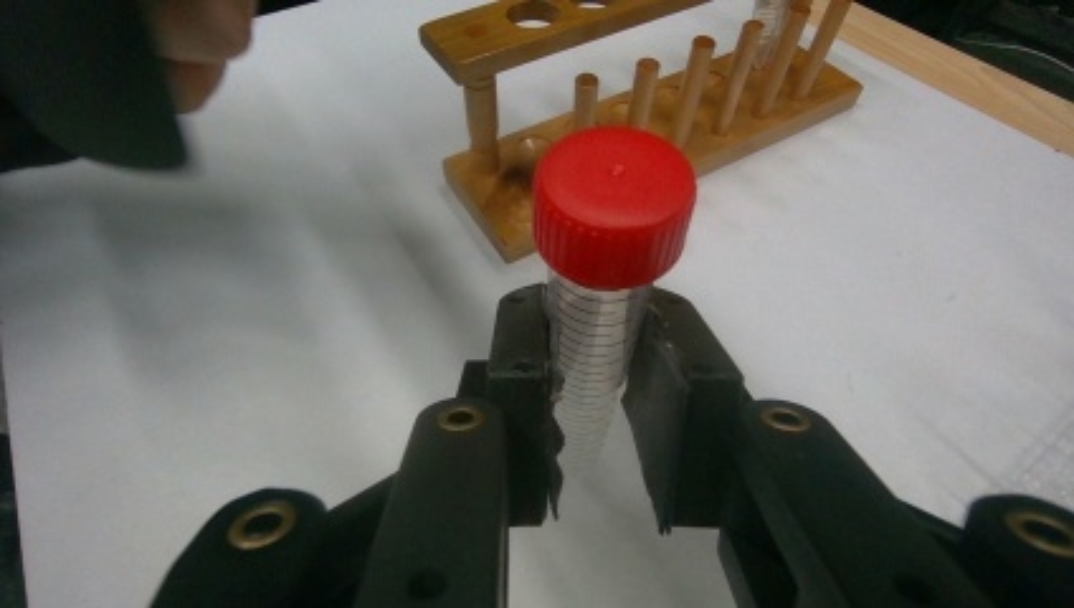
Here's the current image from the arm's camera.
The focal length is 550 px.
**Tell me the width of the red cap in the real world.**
About 0.6in.

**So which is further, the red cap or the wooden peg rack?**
The wooden peg rack.

